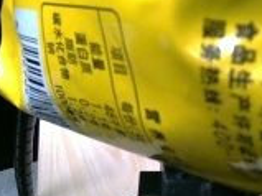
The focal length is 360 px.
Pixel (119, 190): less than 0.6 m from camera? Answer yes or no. yes
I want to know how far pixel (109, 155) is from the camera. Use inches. The camera is 12 in from pixel (109, 155).
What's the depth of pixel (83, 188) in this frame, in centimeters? Maybe 27 cm.
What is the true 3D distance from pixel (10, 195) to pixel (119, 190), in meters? Estimated: 1.18 m.
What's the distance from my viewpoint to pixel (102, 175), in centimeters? 28 cm from the camera.
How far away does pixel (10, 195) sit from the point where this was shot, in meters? It's roughly 1.32 m from the lens.
